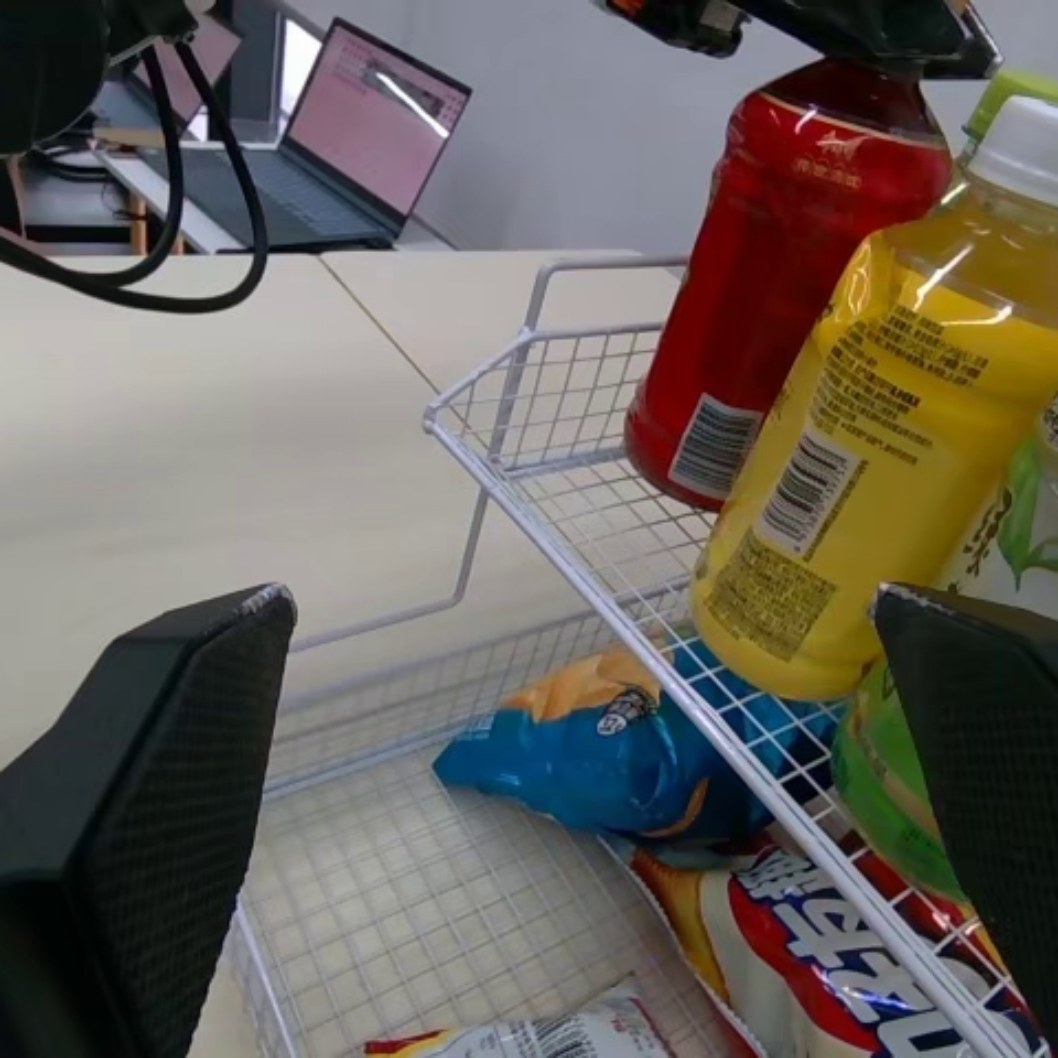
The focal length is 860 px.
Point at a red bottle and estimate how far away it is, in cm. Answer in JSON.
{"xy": [834, 159], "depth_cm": 22.1}
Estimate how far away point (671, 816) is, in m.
0.289
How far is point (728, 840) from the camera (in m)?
0.319
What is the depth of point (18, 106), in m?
0.215
